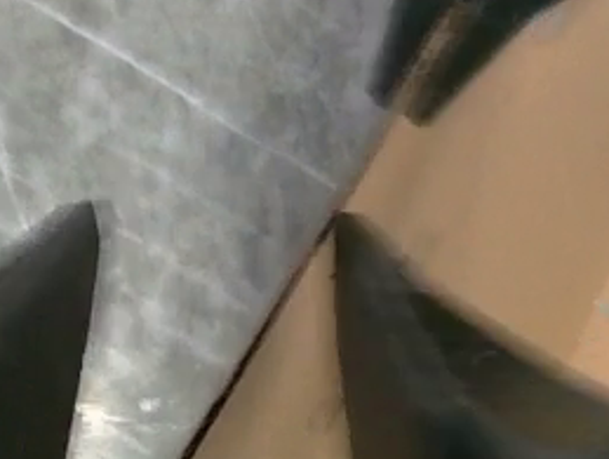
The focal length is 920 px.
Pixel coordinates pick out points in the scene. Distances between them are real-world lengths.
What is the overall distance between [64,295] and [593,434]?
9.2 centimetres

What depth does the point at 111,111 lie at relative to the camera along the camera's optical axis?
460mm

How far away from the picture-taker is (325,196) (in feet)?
1.55

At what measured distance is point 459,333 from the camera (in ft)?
0.32

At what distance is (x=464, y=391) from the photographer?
0.08 metres

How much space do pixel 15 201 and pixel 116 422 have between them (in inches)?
4.66

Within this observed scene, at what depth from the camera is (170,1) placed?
0.47 m

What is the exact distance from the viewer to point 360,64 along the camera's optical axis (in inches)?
18.86

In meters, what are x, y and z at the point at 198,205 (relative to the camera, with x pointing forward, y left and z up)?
(0.463, 0.053, 0.012)

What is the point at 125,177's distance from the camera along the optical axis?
0.46 meters

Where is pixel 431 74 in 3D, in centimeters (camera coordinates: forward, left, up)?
(14.9, -2.0, 2.5)

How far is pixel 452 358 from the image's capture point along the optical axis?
0.293ft

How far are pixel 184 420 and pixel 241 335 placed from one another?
0.05 m

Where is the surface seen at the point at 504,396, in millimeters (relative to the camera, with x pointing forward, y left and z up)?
(80, -16, -14)

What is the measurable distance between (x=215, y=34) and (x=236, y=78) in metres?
0.03

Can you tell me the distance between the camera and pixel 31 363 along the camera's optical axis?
0.10 meters
